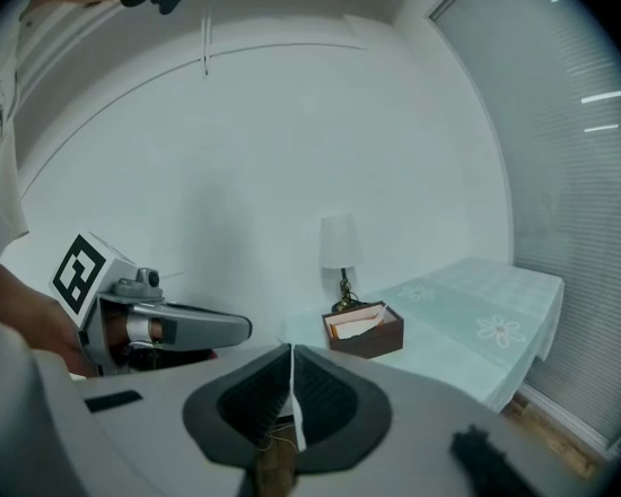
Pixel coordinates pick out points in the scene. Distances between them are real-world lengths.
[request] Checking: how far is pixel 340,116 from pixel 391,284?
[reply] 82.4 centimetres.
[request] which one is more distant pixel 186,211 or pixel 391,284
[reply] Pixel 391,284.
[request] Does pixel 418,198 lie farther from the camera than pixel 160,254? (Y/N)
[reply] Y.
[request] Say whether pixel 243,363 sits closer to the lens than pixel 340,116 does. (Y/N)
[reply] Y.
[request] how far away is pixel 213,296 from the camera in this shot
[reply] 62.6 centimetres.
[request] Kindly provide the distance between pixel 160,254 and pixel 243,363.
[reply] 77.4 centimetres.
